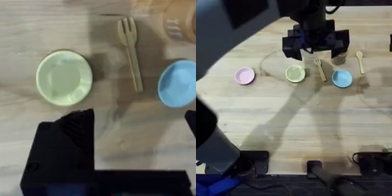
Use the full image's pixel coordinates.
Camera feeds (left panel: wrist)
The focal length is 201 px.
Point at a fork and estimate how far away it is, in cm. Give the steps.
Location: (130, 52)
Opposite edges: (125, 17), (137, 91)
Apparent span = sqrt((137 - 125)^2 + (91 - 17)^2) = 75 px
Actual span: about 11.3 cm
Distance = focal length * actual span / apparent span = 201 * 11.3 / 75 = 30.3 cm
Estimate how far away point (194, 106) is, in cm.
36.0
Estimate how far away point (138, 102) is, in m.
0.335
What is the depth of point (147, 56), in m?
0.308
